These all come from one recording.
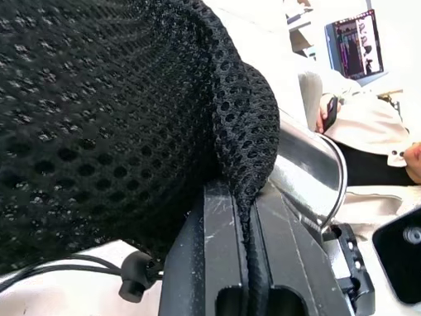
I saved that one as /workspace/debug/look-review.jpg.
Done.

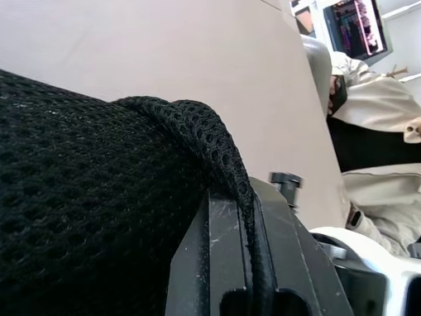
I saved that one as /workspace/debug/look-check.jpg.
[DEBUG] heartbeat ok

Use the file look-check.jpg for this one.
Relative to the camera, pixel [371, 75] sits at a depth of 107.2 cm.
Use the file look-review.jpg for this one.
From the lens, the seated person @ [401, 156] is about 98.9 cm away.
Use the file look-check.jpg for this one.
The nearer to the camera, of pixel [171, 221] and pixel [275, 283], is pixel [275, 283].
